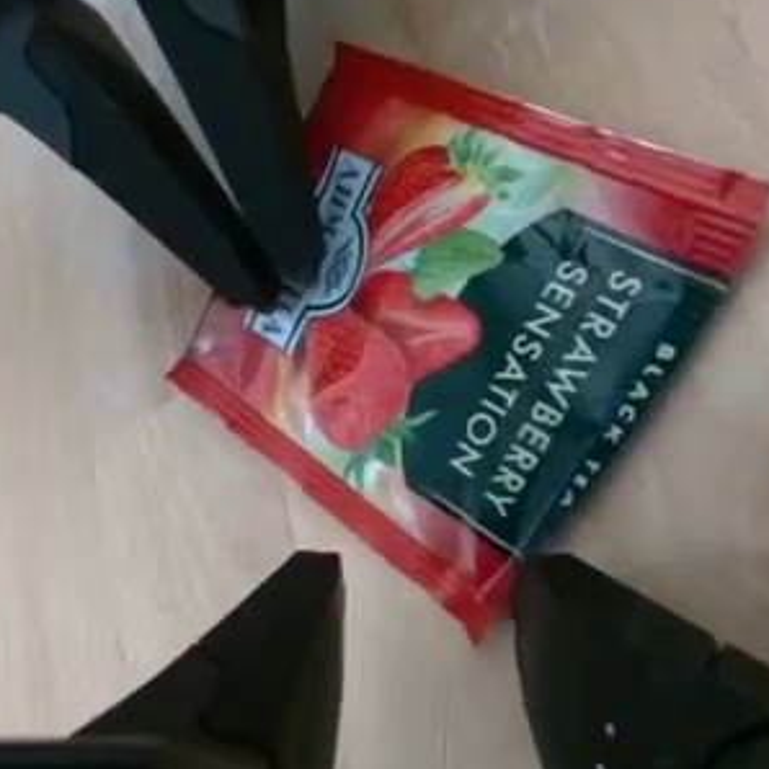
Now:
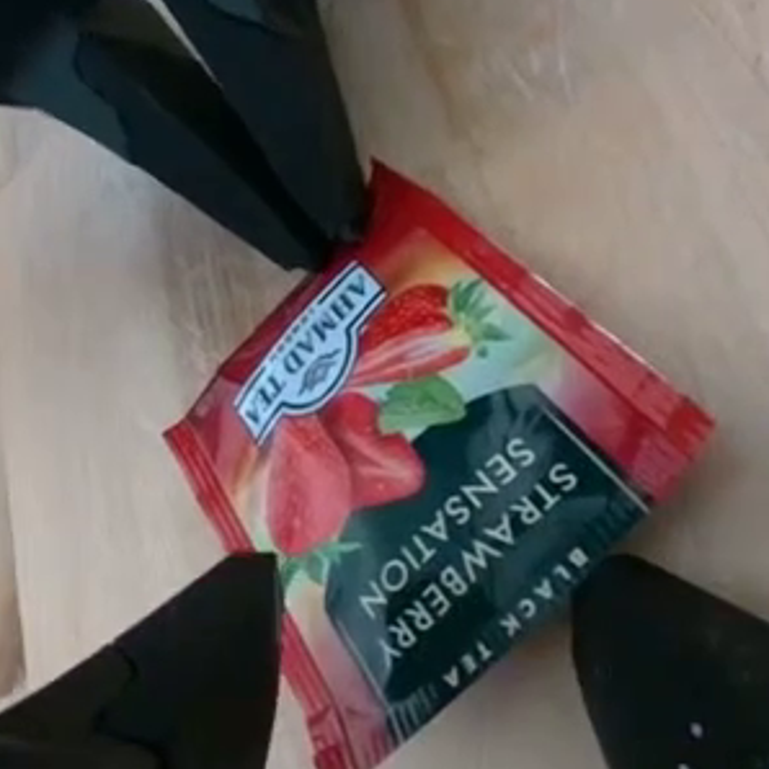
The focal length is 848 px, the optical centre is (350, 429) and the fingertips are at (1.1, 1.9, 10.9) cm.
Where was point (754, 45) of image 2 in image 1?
[732, 5]
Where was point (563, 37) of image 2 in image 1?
out of view
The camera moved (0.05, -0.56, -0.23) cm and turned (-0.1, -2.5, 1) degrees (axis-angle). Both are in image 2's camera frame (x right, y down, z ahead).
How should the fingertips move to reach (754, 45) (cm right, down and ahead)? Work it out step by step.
In image 1: (732, 5)
Lens distortion: small
Corrected for the turn = (732, 5) rotated by (0.1, 2.5, -1) degrees = (770, -13)
Shift in y = -13 - 45 = -58 px
Pixels from centre = -13 - 429 = -442 px
Depth = (focal length * move down - pixels from centre * move ahead) / shift = (848 * (-0.56) - (-442) * (-0.23)) / (-58) = (-474.88 - 101.66) / (-58) = -576.54 / (-58) = 9.9 cm
Right of the camera = (x - centre x) * depth / focal length = (754 - 350) * 9.9 / 848 = 4.7 cm
Down from the camera = (y - centre y) * depth / focal length = (45 - 429) * 9.9 / 848 = -4.5 cm
From the fingertips = (right, down, depth) - fingertips = (4.7, -4.5, 9.9) - (1.1, 1.9, 10.9) = (3.6, -6.4, -1.0) cm
Would the fingertips close on that exact spot? no
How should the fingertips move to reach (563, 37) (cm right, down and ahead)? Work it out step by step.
In image 1: out of view, so can't triangulate
Depth ~ 11.4 cm
Right of the camera = (x - centre x) * depth / focal length = (563 - 350) * 11.4 / 848 = 2.9 cm
Down from the camera = (y - centre y) * depth / focal length = (37 - 429) * 11.4 / 848 = -5.3 cm
From the fingertips = (right, down, depth) - fingertips = (2.9, -5.3, 11.4) - (1.1, 1.9, 10.9) = (1.8, -7.2, 0.5) cm
Would the fingertips close on that exact spot? no
